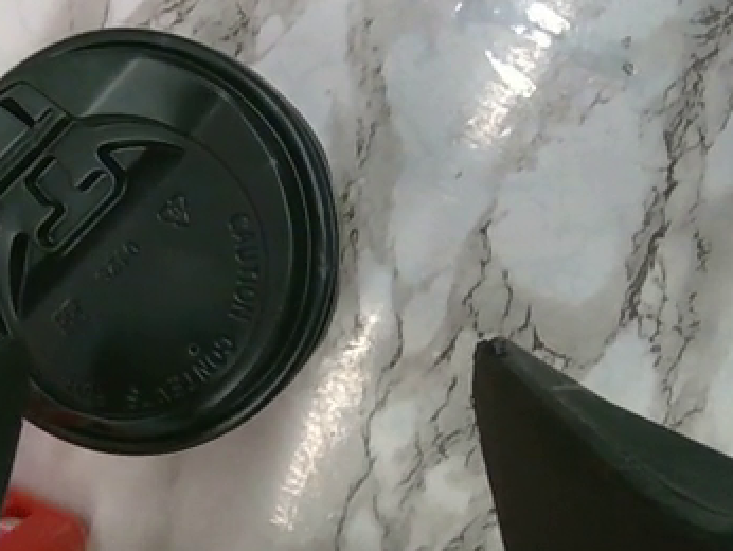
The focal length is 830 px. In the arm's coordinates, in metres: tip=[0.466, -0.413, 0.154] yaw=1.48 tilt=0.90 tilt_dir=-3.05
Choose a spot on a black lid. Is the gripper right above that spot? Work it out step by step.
Black lid: at (130, 210)
Spot straight below the gripper: (264, 344)
Offset right in the picture ≈ -0.026 m
Offset up in the picture ≈ 0.026 m
Picture right, in the arm's axes = (cos(yaw), sin(yaw)) = (cos(1.48), sin(1.48)) = (0.091, 0.996)
Picture up, in the arm's axes = (-sin(yaw), cos(yaw)) = (-0.996, 0.091)
Move = offset right · picture right + offset up · picture up = -0.026 · (0.091, 0.996) + 0.026 · (-0.996, 0.091) = (-0.028, -0.024) m
Goal = tip + move = (0.466, -0.413) + (-0.028, -0.024) = (0.438, -0.437) m
Distance to move = √((-0.028)² + (-0.024)²) = 0.037 m
Lined up (within 0.02 m)? 0.037 ≥ 0.02, so no
